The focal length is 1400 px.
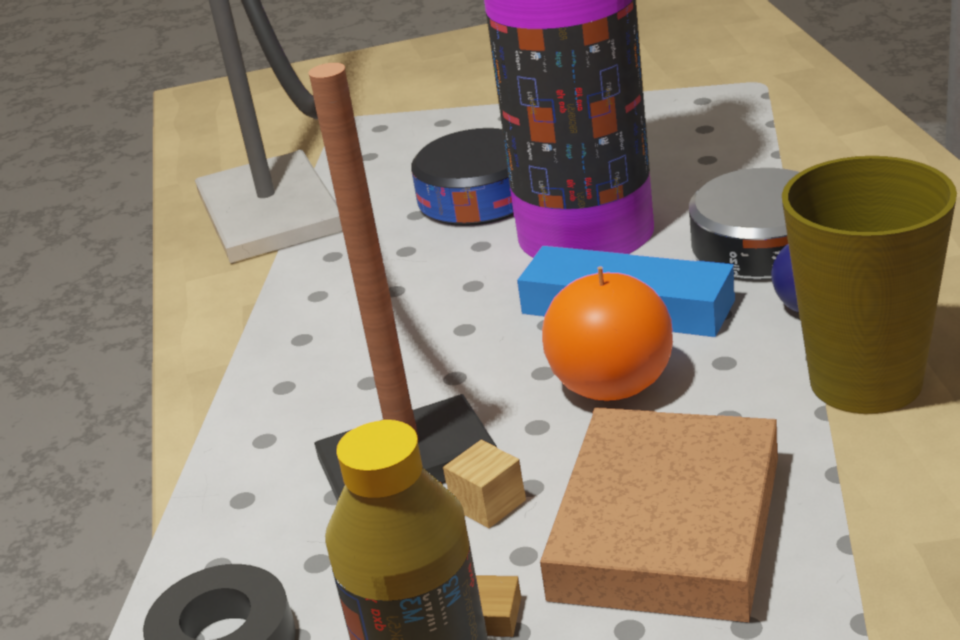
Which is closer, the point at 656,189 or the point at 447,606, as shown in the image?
the point at 447,606

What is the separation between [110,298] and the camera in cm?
218.2

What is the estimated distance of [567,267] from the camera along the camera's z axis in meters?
0.82

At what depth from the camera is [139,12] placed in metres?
3.37

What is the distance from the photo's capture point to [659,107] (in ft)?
3.44

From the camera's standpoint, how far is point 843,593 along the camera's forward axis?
60.2cm

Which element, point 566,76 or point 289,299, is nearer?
point 566,76

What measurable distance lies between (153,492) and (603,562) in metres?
0.26

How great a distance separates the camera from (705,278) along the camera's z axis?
789 mm

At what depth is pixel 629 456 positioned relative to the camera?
2.171 feet

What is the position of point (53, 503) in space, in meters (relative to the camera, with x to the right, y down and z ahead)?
(-0.532, 0.229, 1.752)

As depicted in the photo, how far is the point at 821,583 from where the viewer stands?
1.999 feet

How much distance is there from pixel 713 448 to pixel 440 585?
185mm

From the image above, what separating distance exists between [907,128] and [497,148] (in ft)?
0.93

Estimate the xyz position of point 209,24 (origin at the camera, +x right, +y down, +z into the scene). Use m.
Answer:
(-0.621, -0.678, 3.221)

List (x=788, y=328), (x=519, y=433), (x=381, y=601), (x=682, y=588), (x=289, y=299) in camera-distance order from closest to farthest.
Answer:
(x=381, y=601) < (x=682, y=588) < (x=519, y=433) < (x=788, y=328) < (x=289, y=299)

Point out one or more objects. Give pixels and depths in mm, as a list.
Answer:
- can (463, 178): 912 mm
- bottle (400, 543): 517 mm

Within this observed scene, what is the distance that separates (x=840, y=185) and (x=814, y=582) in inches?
8.22
